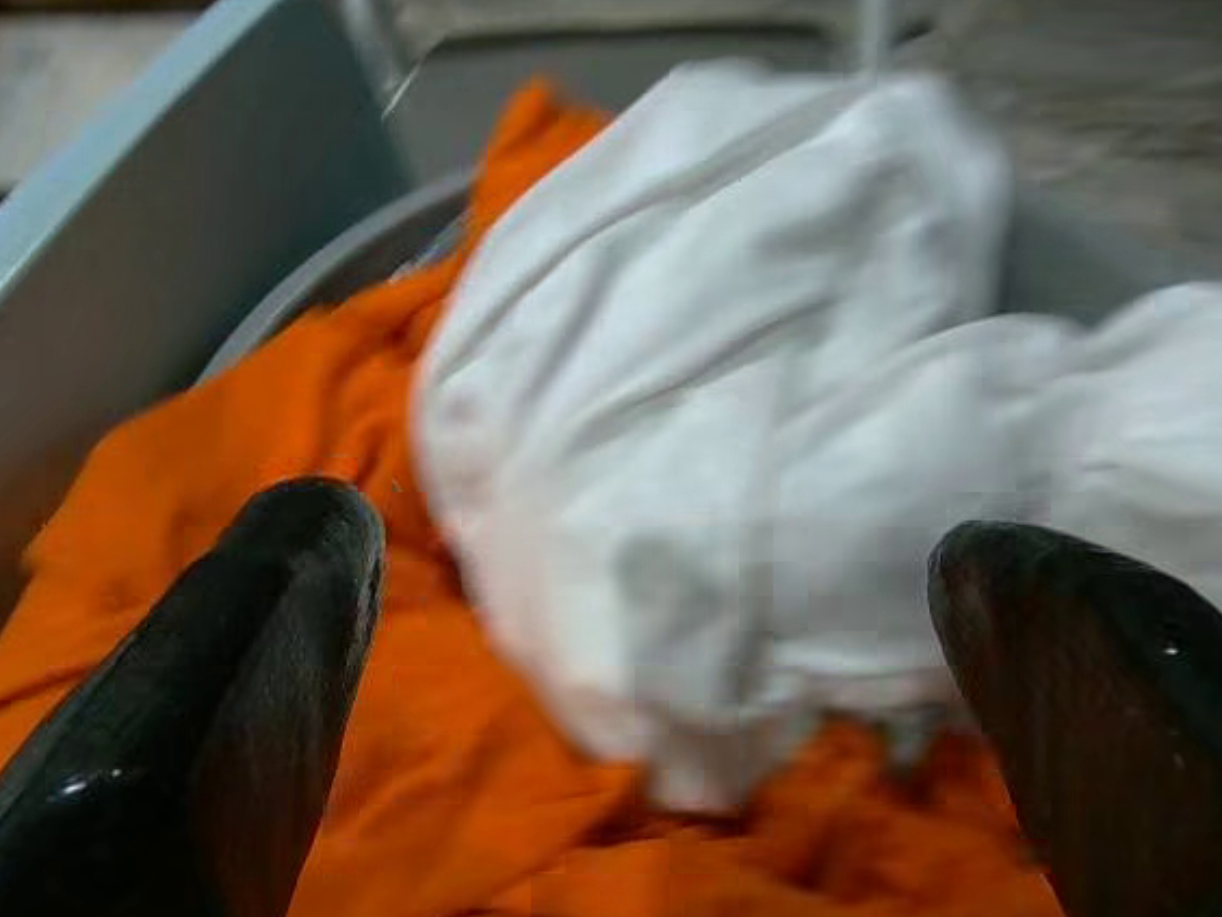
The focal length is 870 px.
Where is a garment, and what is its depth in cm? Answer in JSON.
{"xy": [718, 395], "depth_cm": 22.0}
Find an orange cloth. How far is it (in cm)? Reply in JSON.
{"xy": [486, 866], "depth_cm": 17.4}
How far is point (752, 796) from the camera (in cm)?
20.7
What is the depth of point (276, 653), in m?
0.069
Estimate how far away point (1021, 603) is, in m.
0.085
